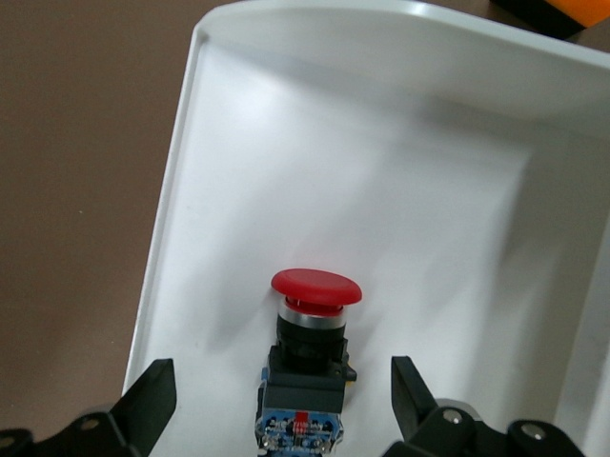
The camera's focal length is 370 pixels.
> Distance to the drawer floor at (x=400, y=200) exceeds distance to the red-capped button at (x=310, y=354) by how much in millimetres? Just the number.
30
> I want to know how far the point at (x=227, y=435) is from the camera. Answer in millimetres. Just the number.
178
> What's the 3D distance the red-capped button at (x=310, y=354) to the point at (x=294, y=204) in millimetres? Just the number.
66
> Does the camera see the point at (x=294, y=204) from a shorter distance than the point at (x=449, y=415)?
nope
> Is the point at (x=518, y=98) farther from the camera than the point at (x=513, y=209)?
nope
